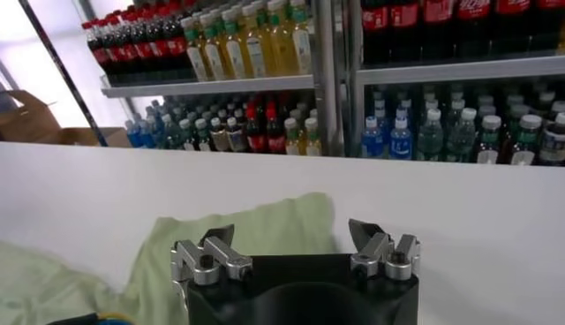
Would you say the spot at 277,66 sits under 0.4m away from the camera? nope
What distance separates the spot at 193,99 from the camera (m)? In camera coordinates, the spot at 193,99 has a depth of 1.240m.
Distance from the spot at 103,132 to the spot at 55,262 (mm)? In the real scene, the spot at 55,262 and the spot at 103,132 are separated by 2208mm, point to point.
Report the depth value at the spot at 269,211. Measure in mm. Relative to the camera, the spot at 269,211 sits at a depth of 280mm.
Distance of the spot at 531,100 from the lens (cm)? In this image, the depth of the spot at 531,100 is roughly 78.8cm.
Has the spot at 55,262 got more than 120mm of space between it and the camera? yep
